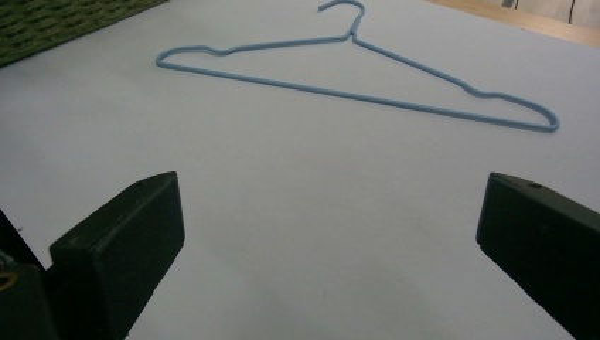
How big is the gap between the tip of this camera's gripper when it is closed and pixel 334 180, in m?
0.13

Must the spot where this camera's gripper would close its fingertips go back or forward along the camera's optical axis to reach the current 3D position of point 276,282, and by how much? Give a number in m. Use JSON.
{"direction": "forward", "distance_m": 0.081}

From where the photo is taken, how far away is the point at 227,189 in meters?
0.24

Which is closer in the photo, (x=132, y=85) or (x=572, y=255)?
(x=572, y=255)

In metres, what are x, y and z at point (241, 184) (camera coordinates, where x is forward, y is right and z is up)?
(0.238, -0.045, -0.012)

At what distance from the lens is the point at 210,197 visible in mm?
232

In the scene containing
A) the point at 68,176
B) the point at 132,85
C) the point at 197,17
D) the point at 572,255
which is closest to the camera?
the point at 572,255

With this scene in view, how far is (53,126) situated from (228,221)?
0.651ft

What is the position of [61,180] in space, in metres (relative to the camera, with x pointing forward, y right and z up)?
(0.241, -0.188, -0.009)

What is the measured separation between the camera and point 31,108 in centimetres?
29.2

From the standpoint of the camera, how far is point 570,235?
0.216 feet

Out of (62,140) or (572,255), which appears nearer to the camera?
(572,255)

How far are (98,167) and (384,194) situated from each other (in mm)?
229

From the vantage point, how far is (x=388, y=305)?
0.18 metres

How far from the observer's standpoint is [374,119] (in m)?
0.28

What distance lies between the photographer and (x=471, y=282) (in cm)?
19.2

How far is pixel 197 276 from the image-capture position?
0.20 m

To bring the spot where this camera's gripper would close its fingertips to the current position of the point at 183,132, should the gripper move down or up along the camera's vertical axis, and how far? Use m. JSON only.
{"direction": "up", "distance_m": 0.040}

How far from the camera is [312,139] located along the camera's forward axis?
0.27m

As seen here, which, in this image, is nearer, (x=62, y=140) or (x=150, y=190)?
(x=150, y=190)

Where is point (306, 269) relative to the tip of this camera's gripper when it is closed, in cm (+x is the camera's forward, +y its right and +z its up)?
(8.5, -0.4, -5.8)

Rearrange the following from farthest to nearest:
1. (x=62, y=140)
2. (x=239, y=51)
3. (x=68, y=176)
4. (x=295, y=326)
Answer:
1. (x=239, y=51)
2. (x=62, y=140)
3. (x=68, y=176)
4. (x=295, y=326)

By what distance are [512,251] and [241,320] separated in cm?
15.0

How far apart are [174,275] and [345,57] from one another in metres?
0.27

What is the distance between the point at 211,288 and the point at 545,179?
26.1 cm

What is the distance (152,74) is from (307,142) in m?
0.19

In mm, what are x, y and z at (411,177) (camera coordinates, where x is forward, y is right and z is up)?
(241, 88, -6)
